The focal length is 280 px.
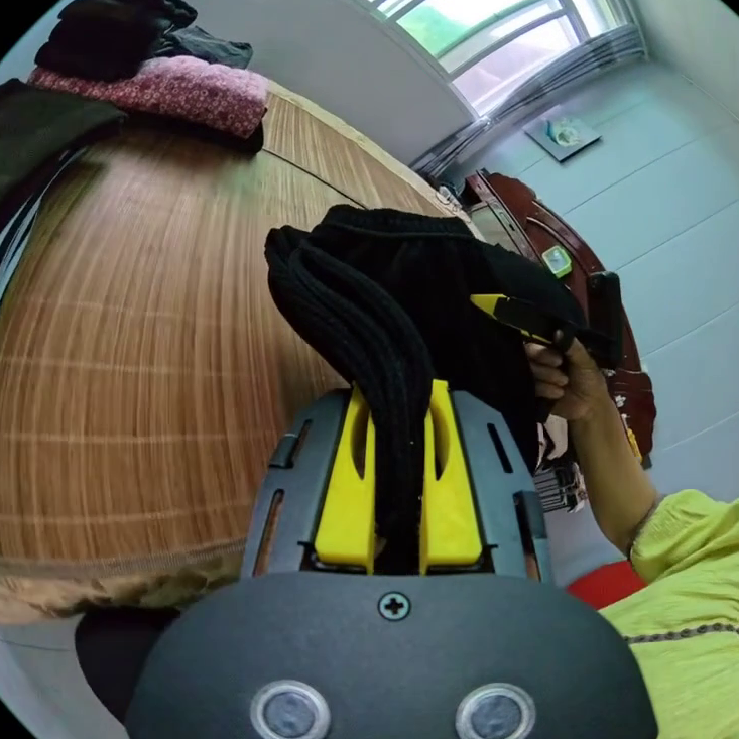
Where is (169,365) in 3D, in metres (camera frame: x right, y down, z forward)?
(-0.237, -0.008, 0.293)

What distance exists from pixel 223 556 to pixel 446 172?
3.263 metres

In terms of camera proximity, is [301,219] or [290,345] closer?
[290,345]

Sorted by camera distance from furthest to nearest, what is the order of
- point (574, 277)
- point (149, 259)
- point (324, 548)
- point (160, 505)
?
point (574, 277) > point (149, 259) > point (160, 505) > point (324, 548)

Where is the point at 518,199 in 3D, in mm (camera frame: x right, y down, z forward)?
(1219, -1457, 1952)

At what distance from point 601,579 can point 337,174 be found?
8.792 ft

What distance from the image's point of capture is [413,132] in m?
2.082

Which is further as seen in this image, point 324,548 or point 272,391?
point 272,391

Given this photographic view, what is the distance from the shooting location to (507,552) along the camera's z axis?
5.6 centimetres

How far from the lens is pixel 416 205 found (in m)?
1.367

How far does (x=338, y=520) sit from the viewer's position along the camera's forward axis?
0.220ft

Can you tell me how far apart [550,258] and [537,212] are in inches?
19.35

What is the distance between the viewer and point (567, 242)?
166.8 cm

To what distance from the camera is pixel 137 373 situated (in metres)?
0.262

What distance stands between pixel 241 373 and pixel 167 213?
0.313 metres

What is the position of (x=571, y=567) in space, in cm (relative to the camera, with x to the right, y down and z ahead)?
(146.7, 145.0, 143.8)

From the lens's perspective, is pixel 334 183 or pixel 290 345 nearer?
pixel 290 345

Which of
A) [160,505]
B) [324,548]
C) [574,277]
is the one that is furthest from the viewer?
[574,277]

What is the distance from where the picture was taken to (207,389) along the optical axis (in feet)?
1.032

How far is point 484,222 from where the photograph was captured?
2.009m

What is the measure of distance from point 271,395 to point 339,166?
3.107 feet

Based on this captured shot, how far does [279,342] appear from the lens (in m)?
0.419

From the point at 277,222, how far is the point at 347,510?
2.027 feet
